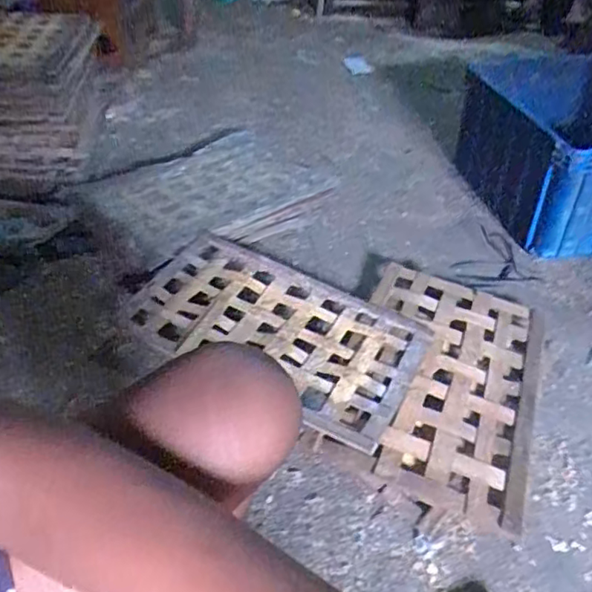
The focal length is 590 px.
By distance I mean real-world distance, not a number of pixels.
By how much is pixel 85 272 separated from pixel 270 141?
69.0 centimetres

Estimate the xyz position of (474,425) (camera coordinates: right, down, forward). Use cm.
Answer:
(29.6, 21.4, 97.8)

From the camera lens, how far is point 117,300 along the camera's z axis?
114.5cm

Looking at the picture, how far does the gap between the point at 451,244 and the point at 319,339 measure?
0.530 metres

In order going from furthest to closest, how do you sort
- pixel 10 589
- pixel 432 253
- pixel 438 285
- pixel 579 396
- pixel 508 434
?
1. pixel 432 253
2. pixel 438 285
3. pixel 579 396
4. pixel 508 434
5. pixel 10 589

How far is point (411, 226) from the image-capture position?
58.95 inches

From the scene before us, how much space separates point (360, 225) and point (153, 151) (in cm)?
61.0

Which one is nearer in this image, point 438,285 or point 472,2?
point 438,285

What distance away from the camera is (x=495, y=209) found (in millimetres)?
1523

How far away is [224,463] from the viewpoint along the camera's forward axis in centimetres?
36.3

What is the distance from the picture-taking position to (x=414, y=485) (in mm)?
895

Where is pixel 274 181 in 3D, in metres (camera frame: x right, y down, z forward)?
(-0.054, -0.285, 1.466)

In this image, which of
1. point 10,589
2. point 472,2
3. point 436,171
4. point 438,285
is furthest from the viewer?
point 472,2

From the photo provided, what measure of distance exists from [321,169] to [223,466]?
4.082 ft

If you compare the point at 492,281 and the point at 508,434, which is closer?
the point at 508,434

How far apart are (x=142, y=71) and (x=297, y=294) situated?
3.332 ft

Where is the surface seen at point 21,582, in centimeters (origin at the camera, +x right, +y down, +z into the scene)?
(-15.1, 15.8, 32.5)

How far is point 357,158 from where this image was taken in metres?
1.683

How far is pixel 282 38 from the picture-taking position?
2143 mm

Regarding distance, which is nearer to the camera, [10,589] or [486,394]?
[10,589]

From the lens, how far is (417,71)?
2.313 meters

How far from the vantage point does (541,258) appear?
4.627ft

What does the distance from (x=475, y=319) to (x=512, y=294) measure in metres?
0.162
